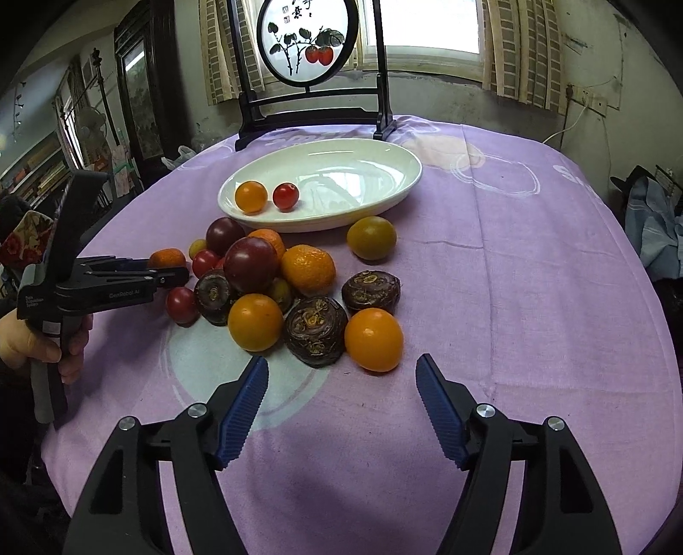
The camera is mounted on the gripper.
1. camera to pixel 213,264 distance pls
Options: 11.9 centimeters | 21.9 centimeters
21.9 centimeters
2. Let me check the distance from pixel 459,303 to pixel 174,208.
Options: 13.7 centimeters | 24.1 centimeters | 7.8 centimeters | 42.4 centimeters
42.4 centimeters
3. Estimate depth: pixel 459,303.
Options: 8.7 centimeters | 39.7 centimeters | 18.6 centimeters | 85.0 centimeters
18.6 centimeters
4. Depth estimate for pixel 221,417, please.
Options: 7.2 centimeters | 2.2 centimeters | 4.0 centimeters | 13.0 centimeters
7.2 centimeters
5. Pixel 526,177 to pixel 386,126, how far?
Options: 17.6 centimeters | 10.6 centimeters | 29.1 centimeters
29.1 centimeters
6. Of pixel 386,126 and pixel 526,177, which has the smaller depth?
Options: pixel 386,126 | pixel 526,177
pixel 526,177
